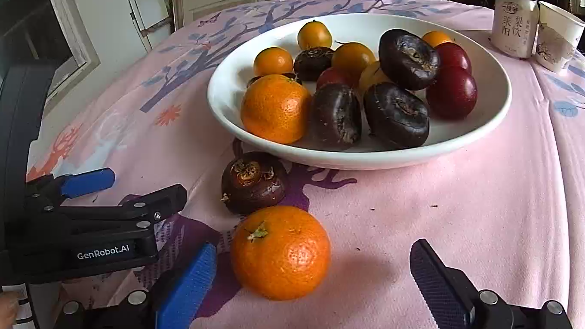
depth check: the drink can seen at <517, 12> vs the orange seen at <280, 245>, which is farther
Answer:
Between the drink can seen at <517, 12> and the orange seen at <280, 245>, the more distant from the lens is the drink can.
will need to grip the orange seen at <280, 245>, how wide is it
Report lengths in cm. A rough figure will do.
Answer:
Width-wise, the orange seen at <280, 245> comes in at 4 cm.
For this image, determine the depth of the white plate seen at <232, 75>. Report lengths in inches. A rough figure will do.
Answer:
The camera sees the white plate seen at <232, 75> at a depth of 9 in.
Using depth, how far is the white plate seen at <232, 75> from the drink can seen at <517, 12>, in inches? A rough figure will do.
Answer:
As the crow flies, the white plate seen at <232, 75> to the drink can seen at <517, 12> is 13 in.
